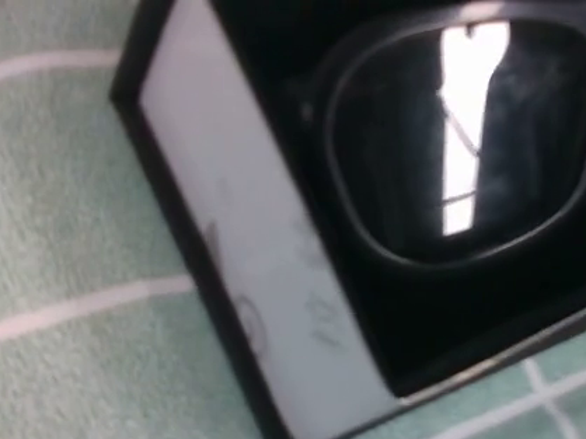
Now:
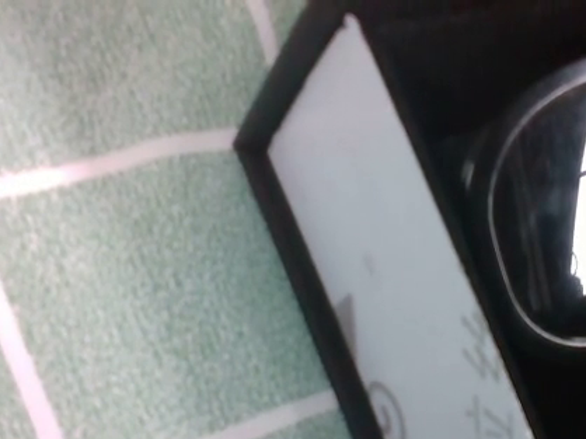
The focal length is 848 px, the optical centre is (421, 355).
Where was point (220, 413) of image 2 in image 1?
[76, 283]
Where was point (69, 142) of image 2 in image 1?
out of view
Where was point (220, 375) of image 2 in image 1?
[78, 252]
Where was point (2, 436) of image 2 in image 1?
out of view
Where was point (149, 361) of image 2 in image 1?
[12, 236]
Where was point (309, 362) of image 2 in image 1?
[162, 250]
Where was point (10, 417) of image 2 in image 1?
out of view
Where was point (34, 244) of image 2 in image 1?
out of view
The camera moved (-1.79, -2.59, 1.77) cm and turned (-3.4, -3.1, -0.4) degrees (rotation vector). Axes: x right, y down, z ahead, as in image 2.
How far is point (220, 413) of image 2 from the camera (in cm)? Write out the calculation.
Match in image 1: (76, 283)
Lens distortion: small
With the camera's turn undone = (76, 283) rotated by (3.4, 3.1, 0.4) degrees = (127, 232)
Parallax in y = 232 - 413 = -181 px
Pixels from centre = 232 - 355 = -123 px
Depth = (focal length * move down - pixels from centre * move ahead) / parallax = (848 * (-2.59) - (-123) * 1.77) / (-181) = (-2196.32 - (-217.71)) / (-181) = -1978.61 / (-181) = 10.9 cm
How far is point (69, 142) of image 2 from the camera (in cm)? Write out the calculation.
Match in image 1: out of view, so can't triangulate
Depth ≈ 11.2 cm
